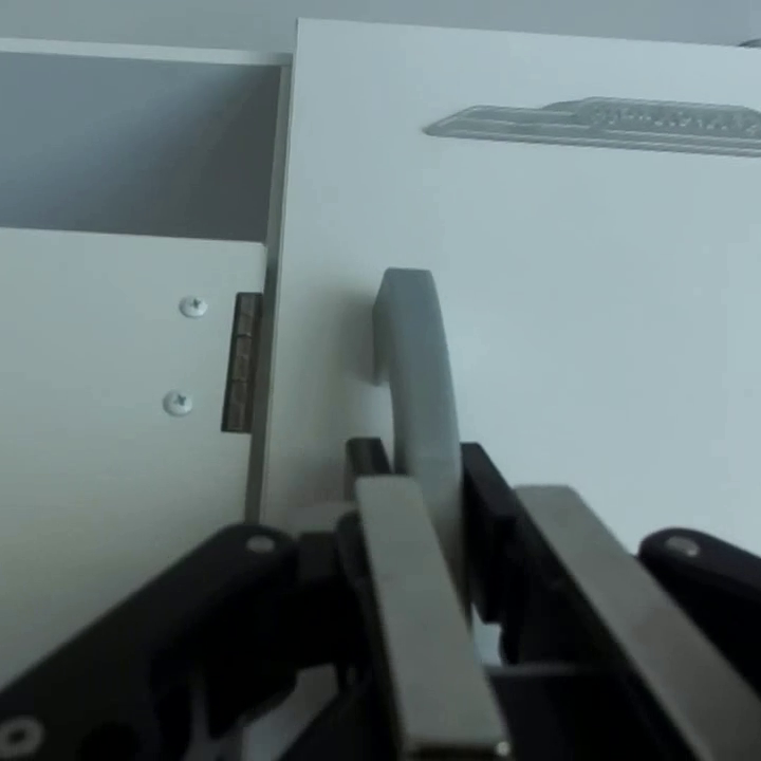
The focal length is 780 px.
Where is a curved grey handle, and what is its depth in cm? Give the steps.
Pixel: (409, 345)
Endpoints: (395, 441), (457, 432)
Apparent size = sqrt((457 - 395)^2 + (441 - 432)^2) = 63 px
True size ≈ 1.3 cm
Depth = focal length * true size / apparent size = 780 * 1.3 / 63 = 16.1 cm
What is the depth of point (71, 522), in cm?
18.3
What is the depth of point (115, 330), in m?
0.213
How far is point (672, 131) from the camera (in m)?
0.257
